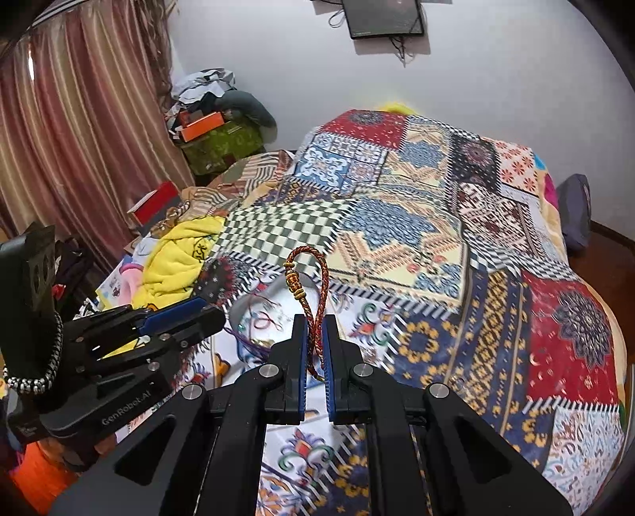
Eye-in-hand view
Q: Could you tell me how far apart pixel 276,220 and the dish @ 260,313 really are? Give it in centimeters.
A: 17 cm.
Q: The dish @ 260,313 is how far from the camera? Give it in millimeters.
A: 254 mm.
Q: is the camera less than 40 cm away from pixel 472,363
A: Yes.
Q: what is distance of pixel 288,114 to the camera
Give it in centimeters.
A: 147 cm.
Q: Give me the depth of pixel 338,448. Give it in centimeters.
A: 16 cm.
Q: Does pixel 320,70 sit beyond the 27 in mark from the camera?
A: Yes.
